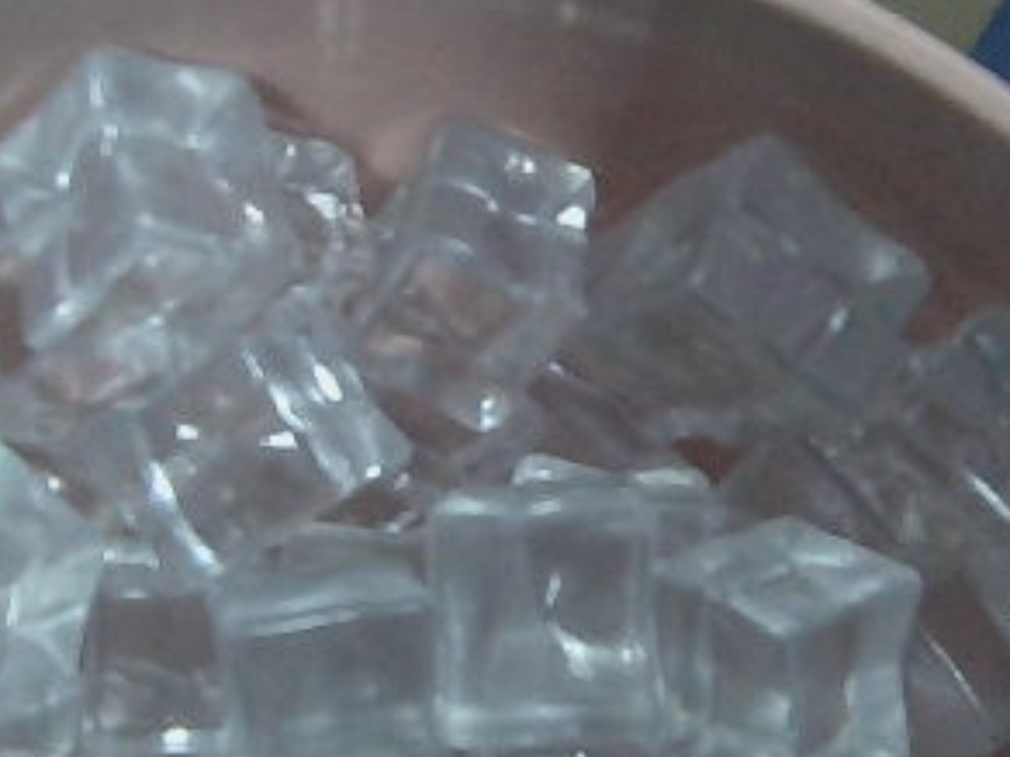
Query: Grasp planning: width of the ice at (541, 568)? Measure in cm. Format: JSON
Result: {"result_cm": 2.2}
Query: what is distance of the ice at (541, 568) to the camera
Measure in cm. Format: JSON
Result: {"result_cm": 16.4}
